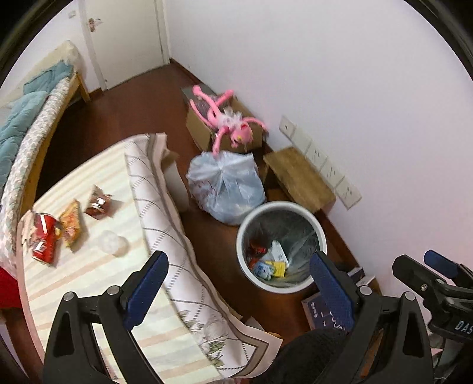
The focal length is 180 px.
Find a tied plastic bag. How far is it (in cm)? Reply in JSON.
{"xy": [225, 185], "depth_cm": 73.5}
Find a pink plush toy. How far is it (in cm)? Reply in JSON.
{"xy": [230, 123], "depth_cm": 72.5}
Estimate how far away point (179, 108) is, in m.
1.176
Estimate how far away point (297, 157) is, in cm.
67.7
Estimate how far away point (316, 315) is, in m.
0.498
